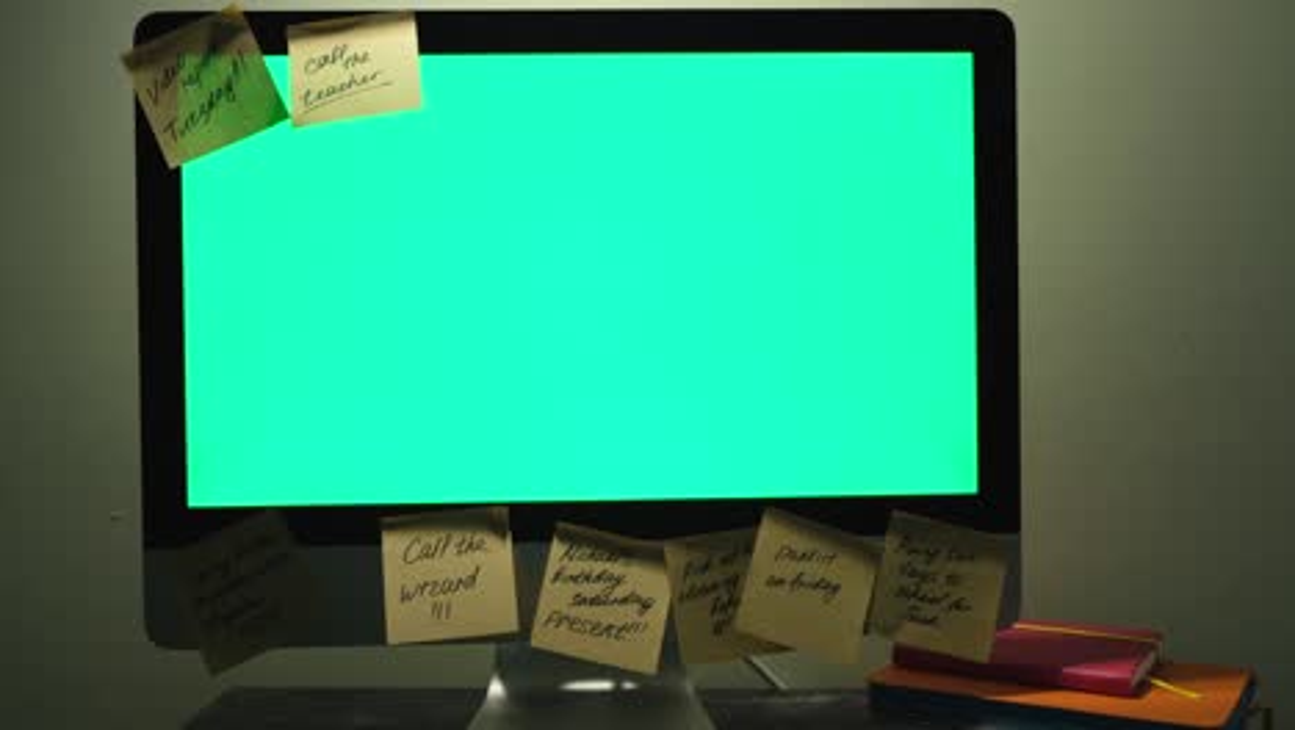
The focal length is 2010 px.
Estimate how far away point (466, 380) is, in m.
1.206
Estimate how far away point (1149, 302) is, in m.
1.469
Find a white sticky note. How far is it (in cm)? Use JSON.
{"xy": [809, 587], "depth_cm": 120.7}
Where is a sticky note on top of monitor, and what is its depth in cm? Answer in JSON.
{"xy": [352, 67], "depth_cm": 118.8}
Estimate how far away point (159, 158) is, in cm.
119.8
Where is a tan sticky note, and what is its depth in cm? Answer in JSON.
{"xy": [244, 590], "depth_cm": 120.2}
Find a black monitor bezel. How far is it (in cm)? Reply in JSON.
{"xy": [618, 34], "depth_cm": 120.5}
